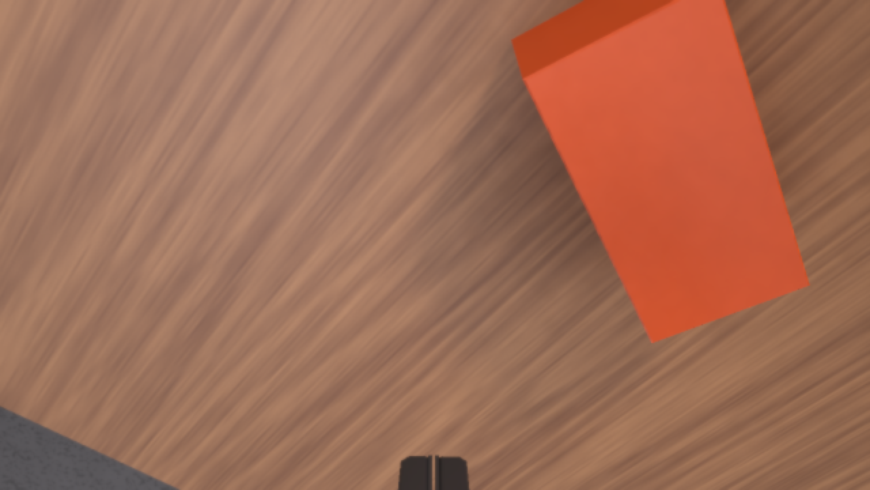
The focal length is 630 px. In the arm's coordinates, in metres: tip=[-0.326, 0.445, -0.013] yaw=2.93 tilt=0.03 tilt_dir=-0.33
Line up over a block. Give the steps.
Block: at (665, 155)
Where the gripper would land: (440, 267)
Error right in the image ≈ 0.053 m
Error up in the image ≈ 0.057 m
Image right, in the arm's axes = (cos(yaw), sin(yaw)) = (cos(2.93), sin(2.93)) = (-0.978, 0.210)
Image up, in the arm's axes = (-sin(yaw), cos(yaw)) = (-0.210, -0.978)
Move = error right × image right + error up × image up = 0.053 × (-0.978, 0.210) + 0.057 × (-0.210, -0.978) = (-0.064, -0.045) m
Goal = tip + move = (-0.326, 0.445) + (-0.064, -0.045) = (-0.390, 0.400) m
Distance to move = √((-0.064)² + (-0.045)²) = 0.078 m
Lined up before the move (within 0.02 m)? 0.078 ≥ 0.02, so no
